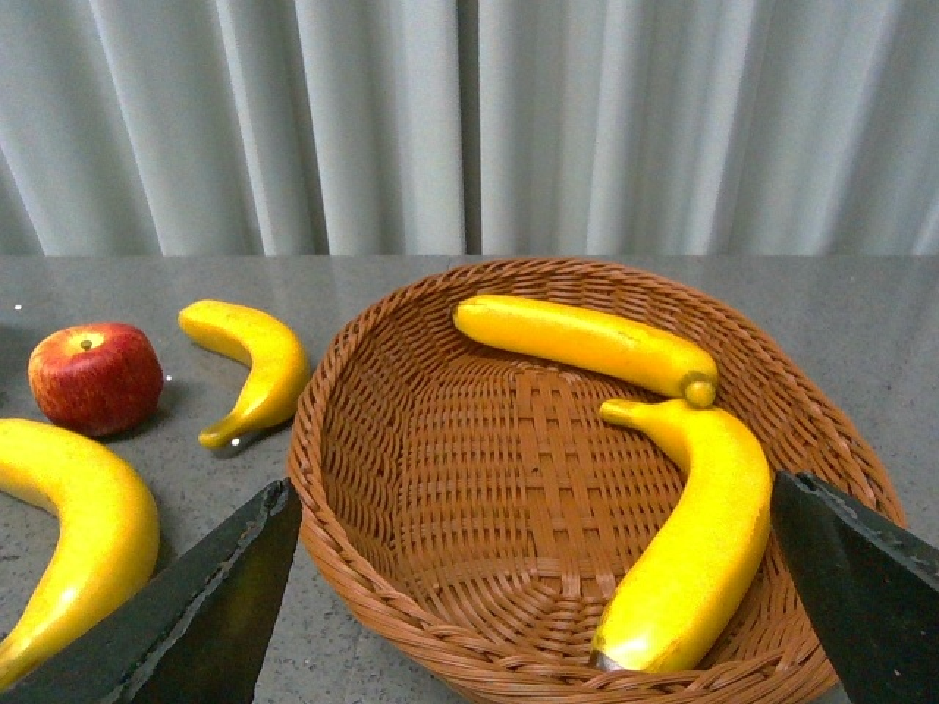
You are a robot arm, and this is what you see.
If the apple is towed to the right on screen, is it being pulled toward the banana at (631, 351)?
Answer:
yes
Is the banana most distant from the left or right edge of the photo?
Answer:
left
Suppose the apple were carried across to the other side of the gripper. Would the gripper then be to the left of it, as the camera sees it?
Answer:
yes
